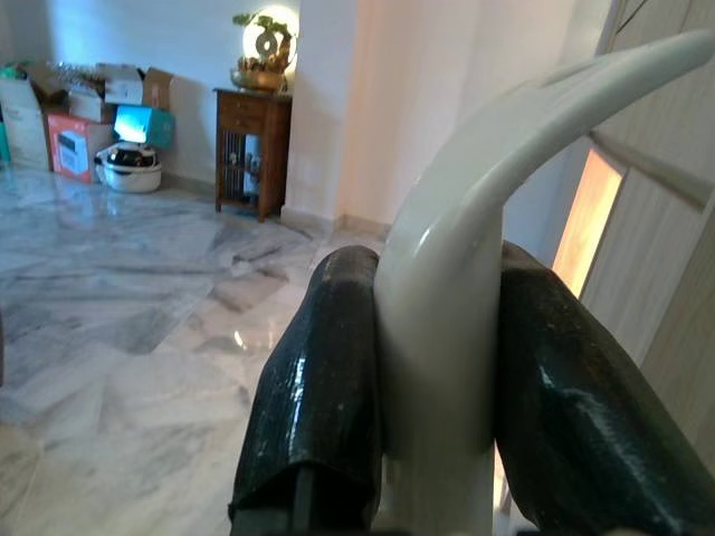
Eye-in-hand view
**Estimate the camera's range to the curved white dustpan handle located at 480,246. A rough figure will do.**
about 0.06 m

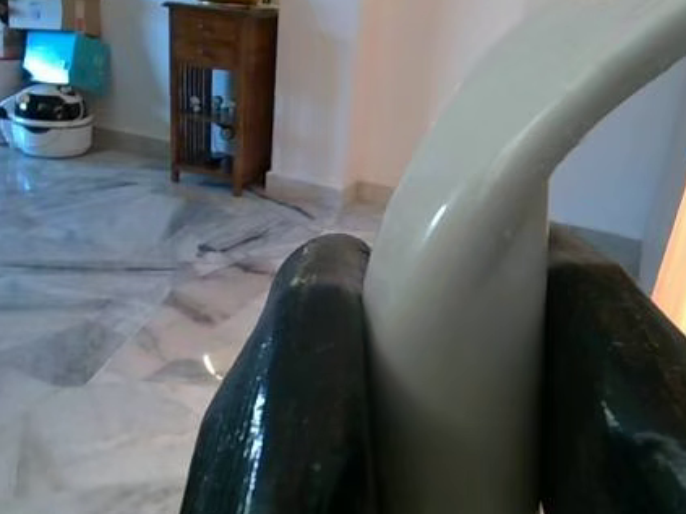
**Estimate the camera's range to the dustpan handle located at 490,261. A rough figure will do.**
about 0.06 m

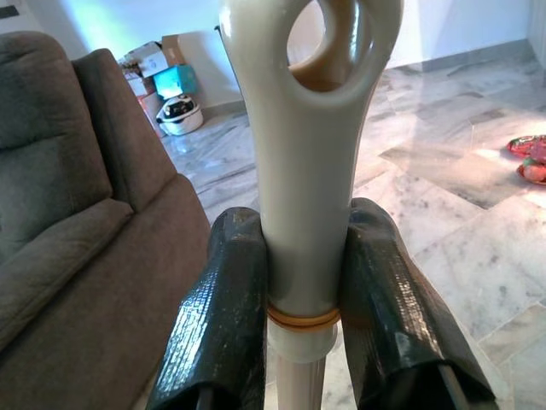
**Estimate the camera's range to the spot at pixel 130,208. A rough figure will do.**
about 0.90 m

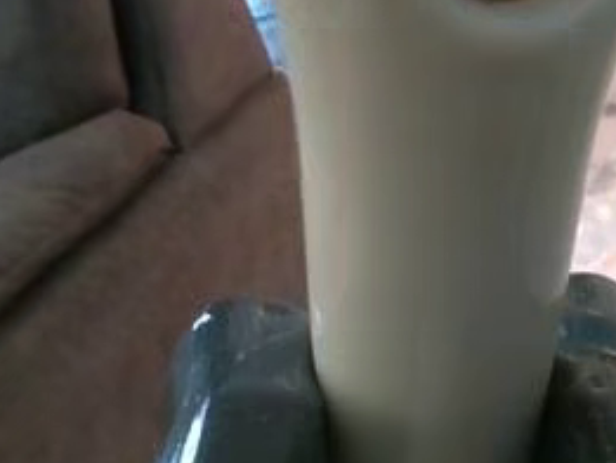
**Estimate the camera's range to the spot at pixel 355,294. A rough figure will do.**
about 0.07 m

